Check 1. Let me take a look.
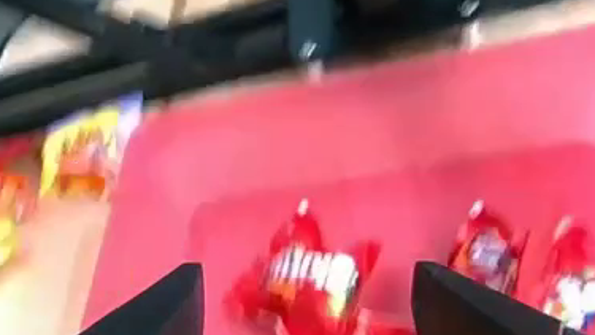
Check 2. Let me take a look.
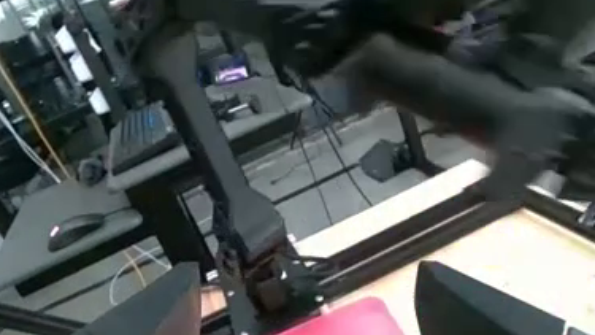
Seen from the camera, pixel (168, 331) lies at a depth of 77 millimetres.
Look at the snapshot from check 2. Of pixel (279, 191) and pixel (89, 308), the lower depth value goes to pixel (89, 308).
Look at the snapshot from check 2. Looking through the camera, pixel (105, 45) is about 2181 millimetres away.
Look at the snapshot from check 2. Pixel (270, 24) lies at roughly 373 millimetres from the camera.
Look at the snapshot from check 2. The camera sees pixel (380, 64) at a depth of 321 millimetres.
